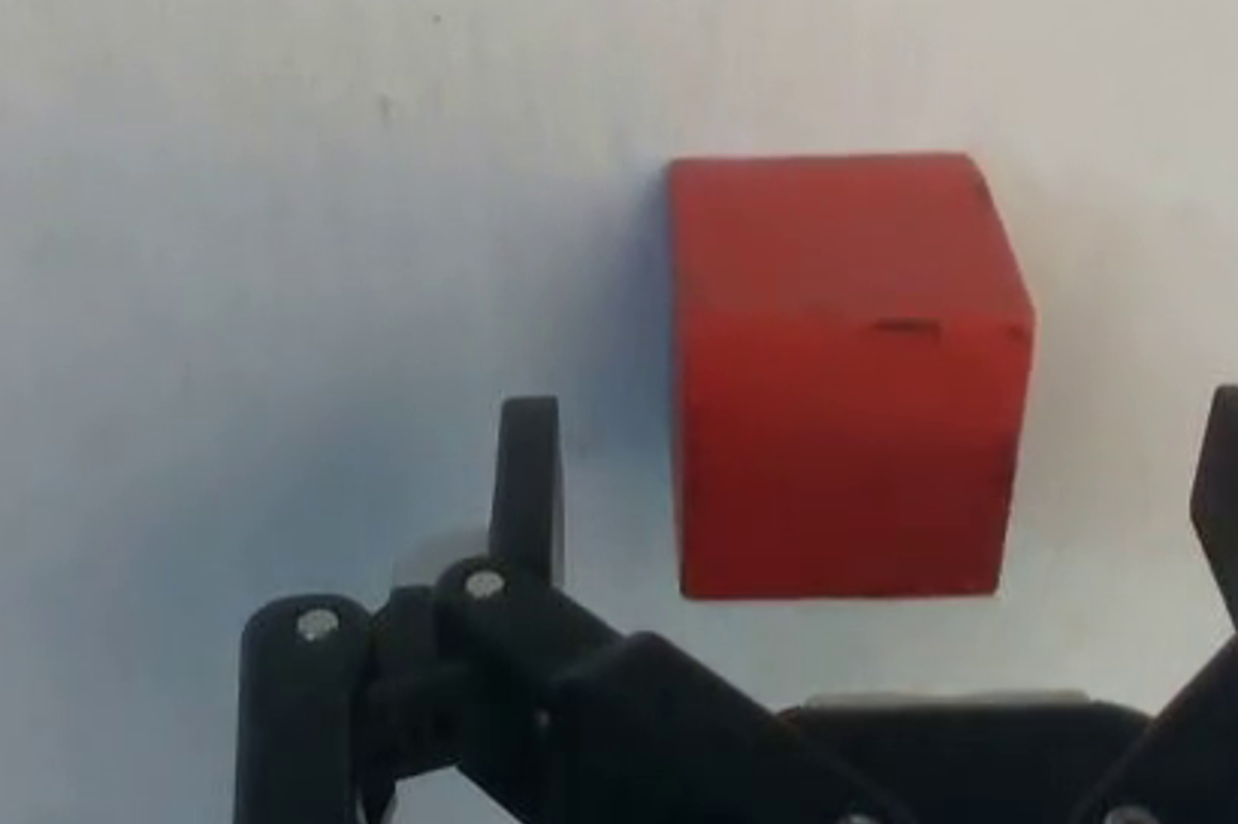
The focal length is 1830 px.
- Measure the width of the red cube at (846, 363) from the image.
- Approximately 4.9 cm
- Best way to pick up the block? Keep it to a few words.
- Center jaws, grip opposite sides
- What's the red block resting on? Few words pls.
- A plain pale surface
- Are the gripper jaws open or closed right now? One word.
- Open
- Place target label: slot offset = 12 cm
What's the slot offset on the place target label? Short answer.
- 12 cm
